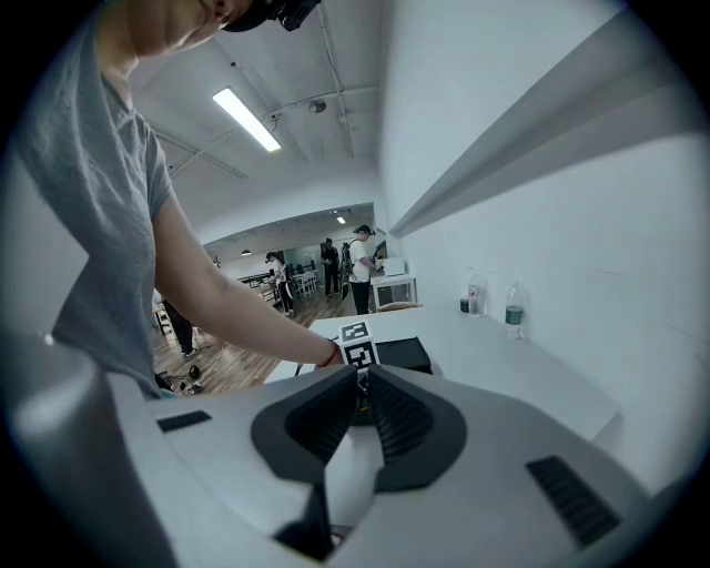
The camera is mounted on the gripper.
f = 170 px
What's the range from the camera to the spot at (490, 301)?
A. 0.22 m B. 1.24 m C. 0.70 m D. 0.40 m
C.
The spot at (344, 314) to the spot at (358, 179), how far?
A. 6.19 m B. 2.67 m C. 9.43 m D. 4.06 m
B.
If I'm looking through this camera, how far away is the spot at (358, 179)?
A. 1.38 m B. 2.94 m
B.
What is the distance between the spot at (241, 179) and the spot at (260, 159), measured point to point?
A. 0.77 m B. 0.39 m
A.
